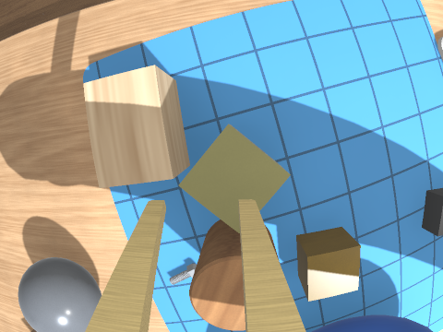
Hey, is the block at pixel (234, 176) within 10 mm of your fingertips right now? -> no
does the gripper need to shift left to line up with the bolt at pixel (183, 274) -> yes
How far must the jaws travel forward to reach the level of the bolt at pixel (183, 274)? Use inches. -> Approx. 0.5 in.
